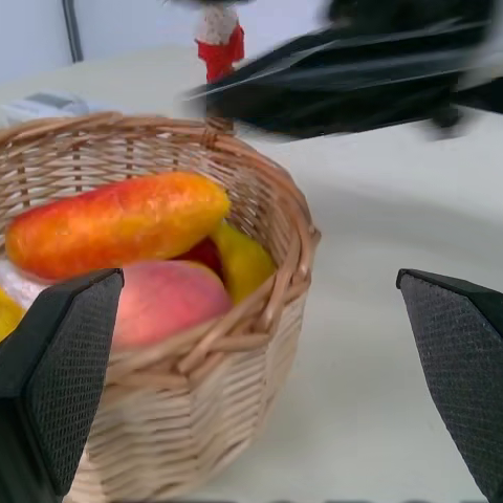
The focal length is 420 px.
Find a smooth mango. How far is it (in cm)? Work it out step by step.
Location: (152, 217)
Endpoints: (7, 247), (229, 202)
Apparent span = √((229 - 7)² + (247 - 202)²) = 227 px
Actual span ≈ 11.5 cm
Distance = focal length × actual span / apparent span = 420 × 11.5 / 227 = 21.3 cm
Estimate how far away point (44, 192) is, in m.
0.268
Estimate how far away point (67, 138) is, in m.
0.250
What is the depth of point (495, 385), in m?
0.067
